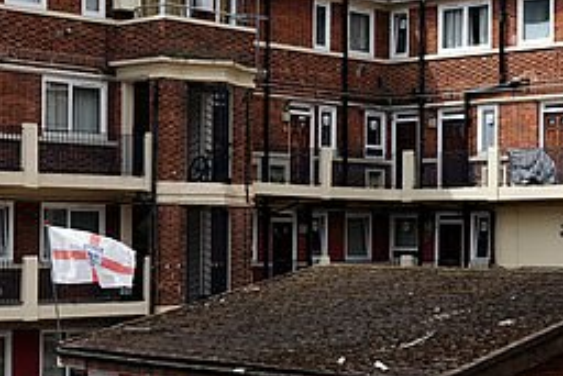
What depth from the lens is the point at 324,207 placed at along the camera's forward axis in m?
36.9

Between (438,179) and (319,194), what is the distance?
3906mm

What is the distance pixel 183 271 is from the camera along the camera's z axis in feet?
101

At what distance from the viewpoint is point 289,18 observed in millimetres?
36205

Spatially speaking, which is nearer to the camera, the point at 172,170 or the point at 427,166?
the point at 172,170

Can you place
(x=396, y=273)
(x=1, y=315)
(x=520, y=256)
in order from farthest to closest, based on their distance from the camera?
1. (x=520, y=256)
2. (x=1, y=315)
3. (x=396, y=273)

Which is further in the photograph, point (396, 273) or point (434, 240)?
point (434, 240)

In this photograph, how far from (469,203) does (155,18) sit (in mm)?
10096

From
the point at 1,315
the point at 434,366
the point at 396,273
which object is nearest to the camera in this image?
the point at 434,366

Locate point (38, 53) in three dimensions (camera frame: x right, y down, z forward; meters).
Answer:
(-5.46, -3.01, 30.29)

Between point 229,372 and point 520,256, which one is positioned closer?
point 229,372

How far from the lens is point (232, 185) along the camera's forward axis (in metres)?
31.8

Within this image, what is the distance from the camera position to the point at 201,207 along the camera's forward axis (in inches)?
1235

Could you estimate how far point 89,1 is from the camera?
3153cm

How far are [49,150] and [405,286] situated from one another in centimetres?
1215

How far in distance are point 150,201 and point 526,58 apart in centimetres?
1119

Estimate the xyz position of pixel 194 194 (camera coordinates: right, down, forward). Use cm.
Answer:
(-202, 16, 3110)

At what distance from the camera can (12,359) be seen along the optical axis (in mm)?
29246

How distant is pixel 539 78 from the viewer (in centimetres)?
3504

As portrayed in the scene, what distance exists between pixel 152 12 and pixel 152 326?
1429cm

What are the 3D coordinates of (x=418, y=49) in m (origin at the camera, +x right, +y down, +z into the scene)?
(3.91, -3.94, 37.93)

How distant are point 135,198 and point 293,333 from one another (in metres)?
13.9

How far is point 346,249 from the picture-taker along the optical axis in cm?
3748
